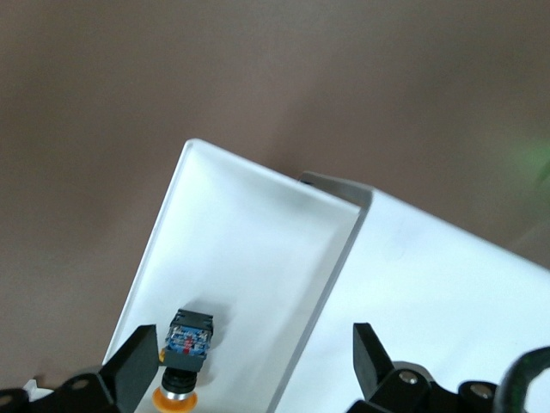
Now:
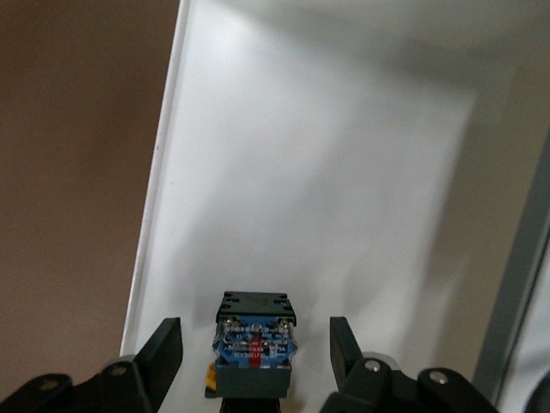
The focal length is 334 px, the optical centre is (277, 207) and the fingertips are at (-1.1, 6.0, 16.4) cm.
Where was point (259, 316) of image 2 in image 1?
[192, 328]
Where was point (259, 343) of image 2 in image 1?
[189, 342]
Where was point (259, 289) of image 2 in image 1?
[198, 311]
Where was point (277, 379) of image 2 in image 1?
[196, 362]
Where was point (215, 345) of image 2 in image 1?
[166, 339]
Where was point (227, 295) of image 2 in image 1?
[179, 311]
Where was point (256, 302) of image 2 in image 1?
[193, 319]
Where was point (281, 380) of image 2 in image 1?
[198, 363]
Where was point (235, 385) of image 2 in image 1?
[173, 361]
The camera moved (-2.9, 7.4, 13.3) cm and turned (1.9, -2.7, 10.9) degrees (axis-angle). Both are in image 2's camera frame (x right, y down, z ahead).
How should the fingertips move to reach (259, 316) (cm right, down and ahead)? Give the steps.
Same point in image 1: (192, 328)
Lens distortion: small
Corrected for the turn = (192, 328) rotated by (-1.9, 2.7, -10.9) degrees = (233, 352)
Disparity in y = 352 - 316 = 36 px
Pixels from centre = 352 - 207 = 145 px
Depth = (focal length * move down - pixels from centre * move ahead) / disparity = (334 * 7.4 - 145 * 13.3) / 36 = (2471.6 - 1928.5) / 36 = 543.1 / 36 = 15.1 cm
Right of the camera = (x - centre x) * depth / focal length = (259 - 277) * 15.1 / 334 = -0.8 cm
Down from the camera = (y - centre y) * depth / focal length = (316 - 207) * 15.1 / 334 = 4.9 cm
From the fingertips = (right, down, depth) - fingertips = (-0.8, 4.9, 15.1) - (-1.1, 6.0, 16.4) = (0.3, -1.1, -1.3) cm
Is that point where the fingertips would close? maybe
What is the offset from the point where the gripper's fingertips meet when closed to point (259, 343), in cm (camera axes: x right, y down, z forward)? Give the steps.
Same point in image 1: (189, 342)
Lens distortion: small, but the parallax is too slight for a reliable depth
Estimated depth ~ 14.4 cm
Right of the camera = (x - centre x) * depth / focal length = (259 - 277) * 14.4 / 334 = -0.8 cm
Down from the camera = (y - centre y) * depth / focal length = (343 - 207) * 14.4 / 334 = 5.9 cm
From the fingertips = (right, down, depth) - fingertips = (-0.8, 5.9, 14.4) - (-1.1, 6.0, 16.4) = (0.3, -0.1, -2.0) cm
Is that point where the fingertips would close? yes
